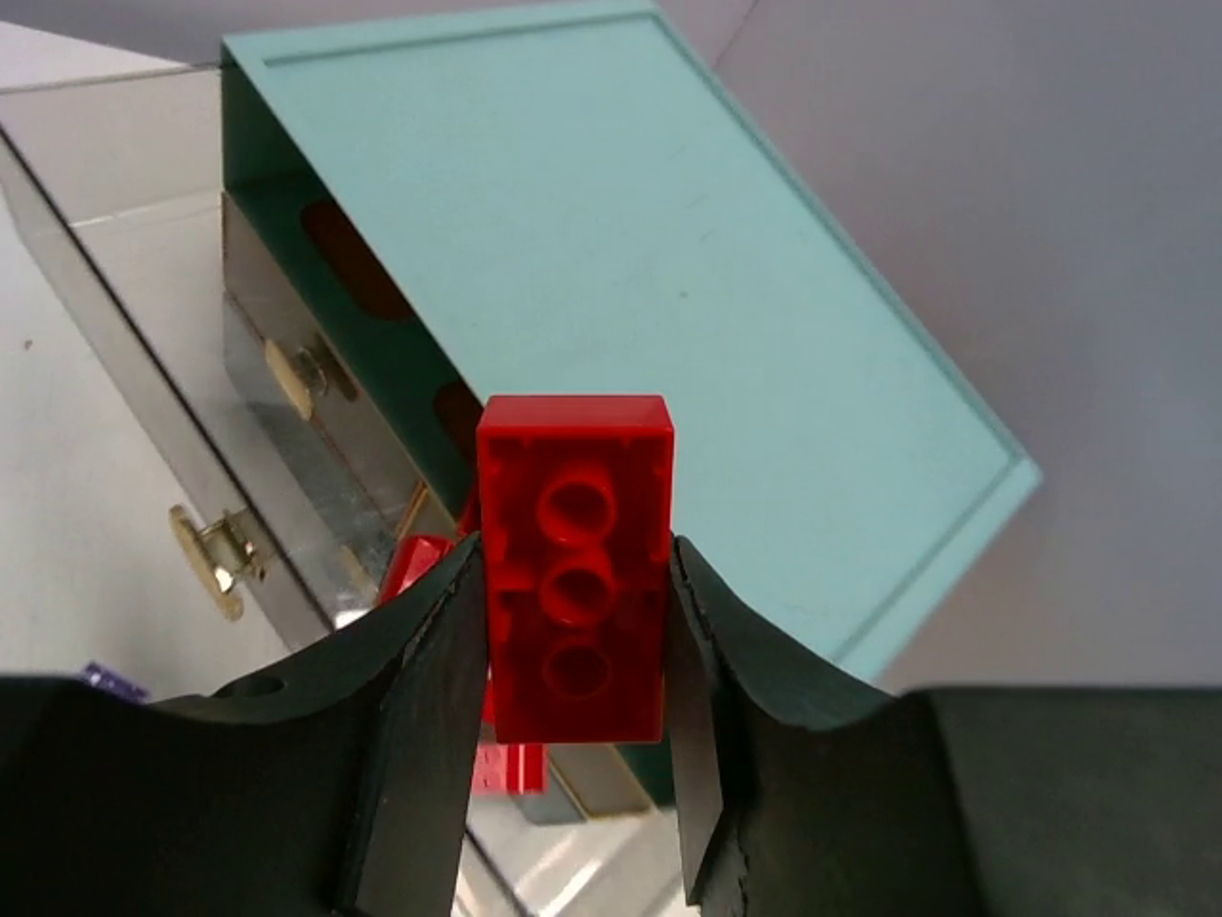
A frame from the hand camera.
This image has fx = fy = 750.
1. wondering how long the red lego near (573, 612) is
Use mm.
approx. 63 mm
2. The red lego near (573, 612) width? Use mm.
approx. 32 mm
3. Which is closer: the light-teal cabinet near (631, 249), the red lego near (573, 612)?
the red lego
